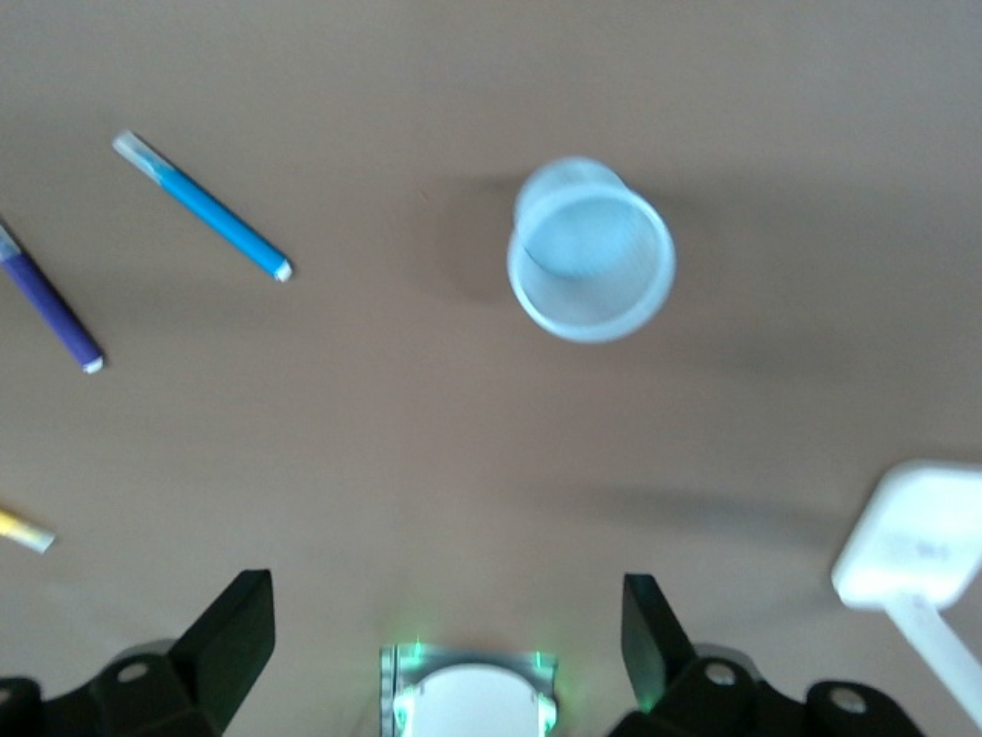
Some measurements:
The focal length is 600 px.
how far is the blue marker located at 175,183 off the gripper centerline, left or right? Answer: left 20.2 centimeters
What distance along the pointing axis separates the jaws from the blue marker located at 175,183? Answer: approx. 25.5 centimeters
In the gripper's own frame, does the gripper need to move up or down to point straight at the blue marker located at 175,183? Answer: up
